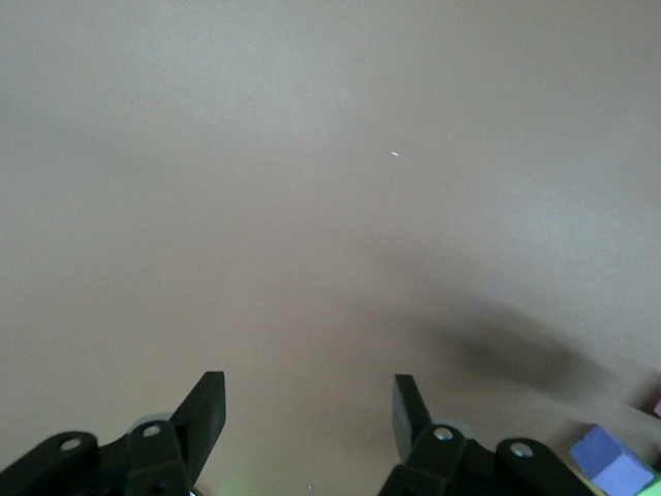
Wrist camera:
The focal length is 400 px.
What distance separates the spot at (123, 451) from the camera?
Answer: The spot at (123, 451) sits about 112 millimeters away.
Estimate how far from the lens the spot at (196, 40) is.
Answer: 493 millimeters, roughly.
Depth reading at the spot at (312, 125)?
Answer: Somewhere near 510 millimeters.
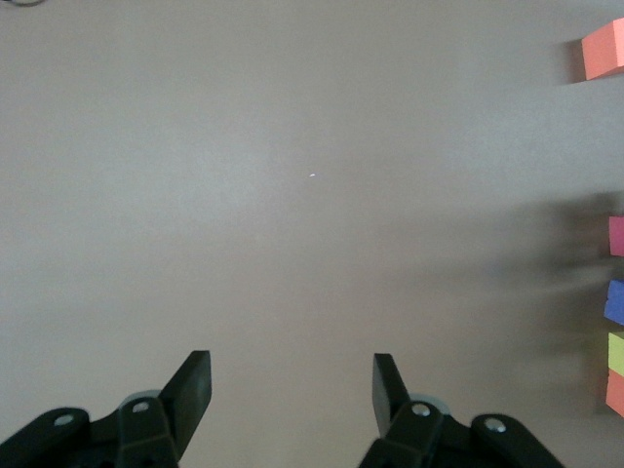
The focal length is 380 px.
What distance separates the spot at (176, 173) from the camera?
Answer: The spot at (176, 173) sits about 613 millimeters away.
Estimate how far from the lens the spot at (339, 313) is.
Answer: 623 millimeters, roughly.
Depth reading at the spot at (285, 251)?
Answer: Somewhere near 616 millimeters.
